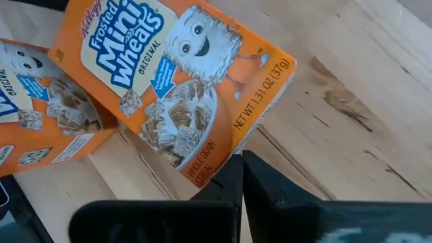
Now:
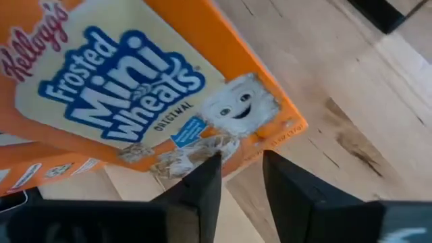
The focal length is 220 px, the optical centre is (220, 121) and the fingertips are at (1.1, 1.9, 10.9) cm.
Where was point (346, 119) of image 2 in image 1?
[331, 76]
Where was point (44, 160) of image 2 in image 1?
[17, 142]
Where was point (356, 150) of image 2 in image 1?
[344, 108]
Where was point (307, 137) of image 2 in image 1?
[295, 101]
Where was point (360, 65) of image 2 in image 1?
[341, 20]
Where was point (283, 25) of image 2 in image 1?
out of view
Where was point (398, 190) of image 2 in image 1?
[389, 144]
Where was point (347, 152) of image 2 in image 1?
[336, 111]
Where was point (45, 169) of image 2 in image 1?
[19, 153]
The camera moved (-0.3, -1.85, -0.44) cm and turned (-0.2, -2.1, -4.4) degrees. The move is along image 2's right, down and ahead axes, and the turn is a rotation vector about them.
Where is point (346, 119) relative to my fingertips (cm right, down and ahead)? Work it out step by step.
Match in image 1: (331, 76)
Lens distortion: small
Corrected for the turn = (331, 76) rotated by (0.2, 2.1, 4.4) degrees = (345, 83)
Parallax in y = 83 − 119 = -36 px
Pixels from centre = 83 − 121 = -38 px
Depth = (focal length × move down − pixels from centre × move ahead) / parallax = (220 × (-1.85) − (-38) × (-0.44)) / (-36) = (-407 − 16.72) / (-36) = -423.72 / (-36) = 11.8 cm
Right of the camera = (x − centre x) × depth / focal length = (346 − 220) × 11.8 / 220 = 6.8 cm
Down from the camera = (y − centre y) × depth / focal length = (119 − 121) × 11.8 / 220 = -0.1 cm
From the fingertips = (right, down, depth) − fingertips = (6.8, -0.1, 11.8) − (1.1, 1.9, 10.9) = (5.7, -2.0, 0.9) cm
Is that point where the fingertips would close? no
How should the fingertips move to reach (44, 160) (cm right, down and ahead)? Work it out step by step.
Match in image 1: (17, 142)
Lens distortion: small
Corrected for the turn = (17, 142) rotated by (0.2, 2.1, 4.4) degrees = (31, 126)
Parallax in y = 126 − 160 = -34 px
Pixels from centre = 126 − 121 = 5 px
Depth = (focal length × move down − pixels from centre × move ahead) / parallax = (220 × (-1.85) − 5 × (-0.44)) / (-34) = (-407 − (-2.2)) / (-34) = -404.8 / (-34) = 11.9 cm
Right of the camera ≈ -9.7 cm
Down from the camera ≈ 2.2 cm
From the fingertips = (right, down, depth) − fingertips = (-9.7, 2.2, 11.9) − (1.1, 1.9, 10.9) = (-10.8, 0.3, 1.0) cm
Is that point where the fingertips would close? no
